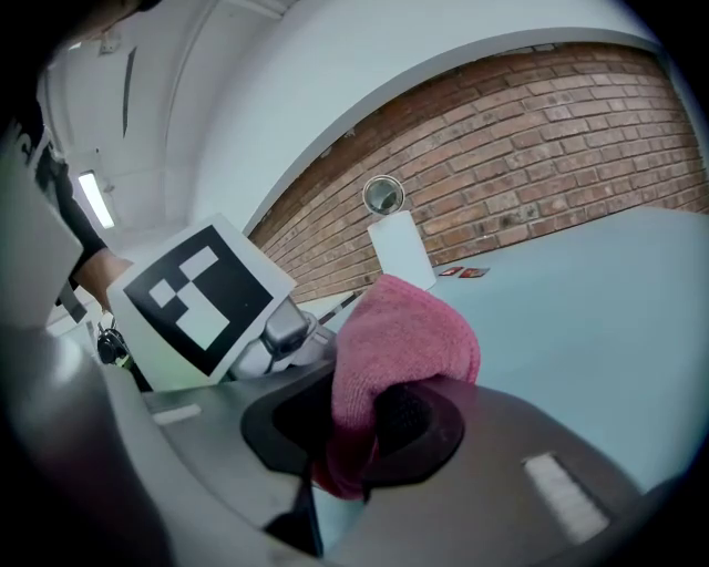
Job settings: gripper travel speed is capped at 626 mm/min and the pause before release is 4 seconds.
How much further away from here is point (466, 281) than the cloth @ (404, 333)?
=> 278 mm
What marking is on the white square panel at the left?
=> It has a black square with a blocky white pattern inside, like a fiducial marker.
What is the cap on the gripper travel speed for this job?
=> 626 mm/min
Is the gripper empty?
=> No, it is holding a pinkish-red cloth.
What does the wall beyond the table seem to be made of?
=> Brick
